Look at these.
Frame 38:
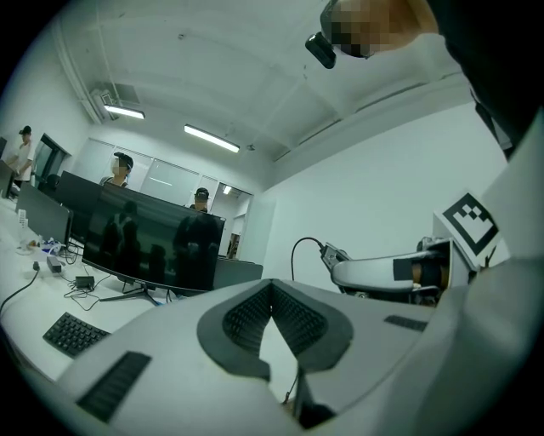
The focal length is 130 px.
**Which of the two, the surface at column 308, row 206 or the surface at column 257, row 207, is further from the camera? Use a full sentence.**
Between the surface at column 308, row 206 and the surface at column 257, row 207, the greater distance from the camera belongs to the surface at column 257, row 207.

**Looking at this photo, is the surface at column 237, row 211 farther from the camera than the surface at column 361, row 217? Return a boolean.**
true

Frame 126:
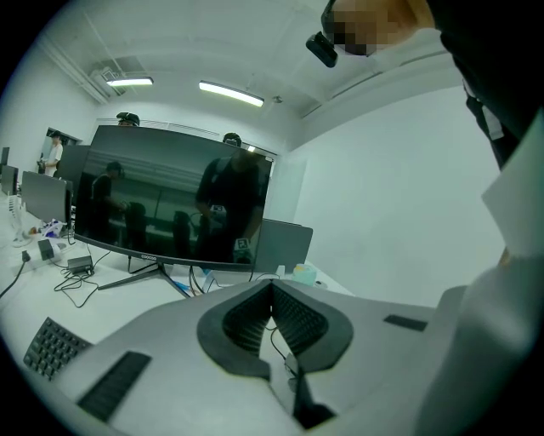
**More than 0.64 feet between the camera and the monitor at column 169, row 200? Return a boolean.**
true

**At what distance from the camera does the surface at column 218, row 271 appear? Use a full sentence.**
Relative to the camera, the surface at column 218, row 271 sits at a depth of 1.6 feet.

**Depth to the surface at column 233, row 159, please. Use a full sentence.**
Seen from the camera, the surface at column 233, row 159 lies at a depth of 1.1 feet.

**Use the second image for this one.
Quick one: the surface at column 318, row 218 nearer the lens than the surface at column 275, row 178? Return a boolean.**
true

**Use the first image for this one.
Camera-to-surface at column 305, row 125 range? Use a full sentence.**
The depth of the surface at column 305, row 125 is 7.5 feet.

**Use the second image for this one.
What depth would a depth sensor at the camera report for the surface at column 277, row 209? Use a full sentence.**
The estimated depth of the surface at column 277, row 209 from the camera is 9.4 feet.

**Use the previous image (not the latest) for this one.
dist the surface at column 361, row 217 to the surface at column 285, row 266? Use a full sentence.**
The distance of the surface at column 361, row 217 from the surface at column 285, row 266 is about 4.1 feet.

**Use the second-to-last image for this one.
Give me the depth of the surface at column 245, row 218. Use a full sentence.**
The surface at column 245, row 218 sits 10.4 feet from the camera.

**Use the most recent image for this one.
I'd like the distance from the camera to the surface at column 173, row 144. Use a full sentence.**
The range from the camera to the surface at column 173, row 144 is 0.9 feet.

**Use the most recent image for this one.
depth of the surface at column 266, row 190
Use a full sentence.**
The surface at column 266, row 190 lies at roughly 1.3 feet from the camera.

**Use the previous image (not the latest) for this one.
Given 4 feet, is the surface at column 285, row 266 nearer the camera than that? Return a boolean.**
false

